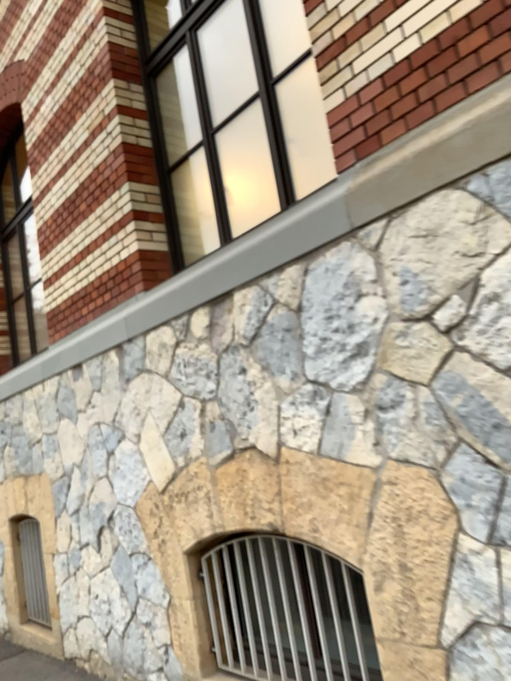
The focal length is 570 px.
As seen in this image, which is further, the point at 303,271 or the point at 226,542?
the point at 226,542

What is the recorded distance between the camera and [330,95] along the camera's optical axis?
8.20ft

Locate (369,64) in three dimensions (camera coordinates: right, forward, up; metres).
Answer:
(0.47, 2.35, 1.11)

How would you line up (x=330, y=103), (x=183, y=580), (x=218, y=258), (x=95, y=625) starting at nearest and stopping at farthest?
(x=330, y=103), (x=218, y=258), (x=183, y=580), (x=95, y=625)

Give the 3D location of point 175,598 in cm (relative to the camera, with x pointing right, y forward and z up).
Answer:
(-46, 331, -154)

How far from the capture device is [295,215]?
2607mm

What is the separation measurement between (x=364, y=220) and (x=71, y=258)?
3050mm

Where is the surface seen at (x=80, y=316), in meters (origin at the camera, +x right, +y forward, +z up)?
(-1.40, 4.59, 0.13)

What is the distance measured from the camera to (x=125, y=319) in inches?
148

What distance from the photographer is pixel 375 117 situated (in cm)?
233

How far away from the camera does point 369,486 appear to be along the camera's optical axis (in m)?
2.26

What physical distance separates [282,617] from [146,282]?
7.26 feet

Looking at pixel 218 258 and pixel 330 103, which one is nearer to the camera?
pixel 330 103

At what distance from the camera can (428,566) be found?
2064 mm

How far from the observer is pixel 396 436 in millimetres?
2164

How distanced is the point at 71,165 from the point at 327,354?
125 inches

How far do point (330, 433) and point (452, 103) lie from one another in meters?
1.36

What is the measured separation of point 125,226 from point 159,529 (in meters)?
2.07

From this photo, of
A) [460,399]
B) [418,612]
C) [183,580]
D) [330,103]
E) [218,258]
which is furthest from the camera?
[183,580]

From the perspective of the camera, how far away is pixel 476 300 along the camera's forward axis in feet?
6.26

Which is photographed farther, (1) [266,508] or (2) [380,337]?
(1) [266,508]

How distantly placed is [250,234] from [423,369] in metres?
1.22

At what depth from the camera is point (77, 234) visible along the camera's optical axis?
14.9 feet
